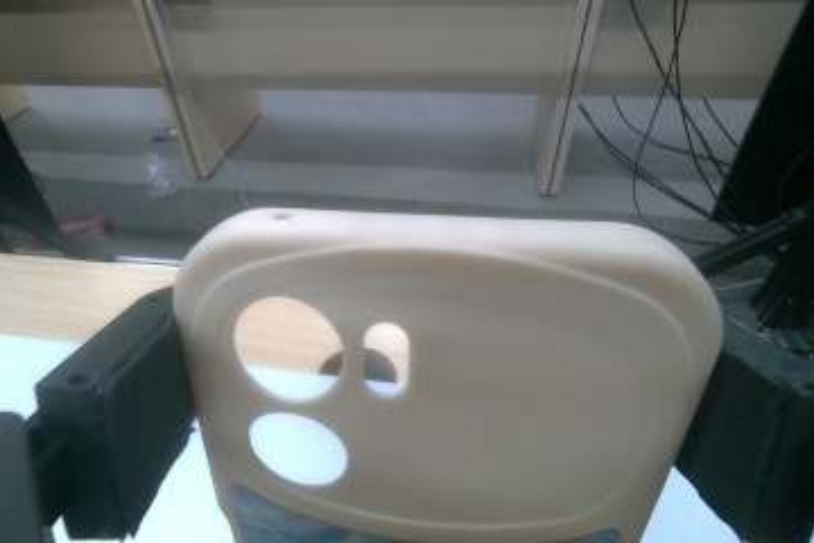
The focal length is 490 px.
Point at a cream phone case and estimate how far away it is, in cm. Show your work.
Location: (475, 385)
Edges: (193, 375), (708, 375)
Size in pixels = 708 - 193 = 515 px
Actual size ~ 8.2 cm
Distance = focal length * actual size / size in pixels = 490 * 8.2 / 515 = 7.8 cm
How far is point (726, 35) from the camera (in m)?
1.17
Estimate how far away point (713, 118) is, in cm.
156.2
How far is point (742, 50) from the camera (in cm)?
118.8
